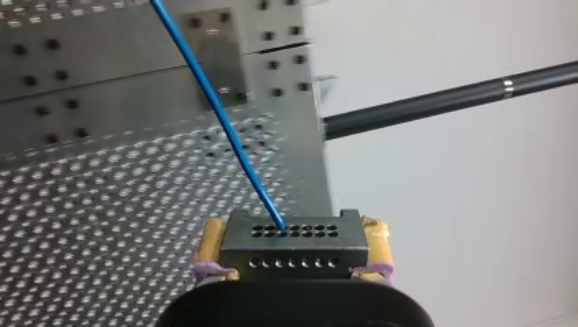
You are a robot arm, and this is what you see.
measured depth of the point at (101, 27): 41.1 centimetres
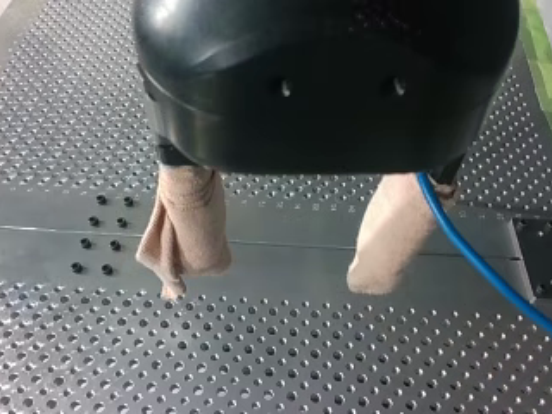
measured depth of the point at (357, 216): 57.4 centimetres
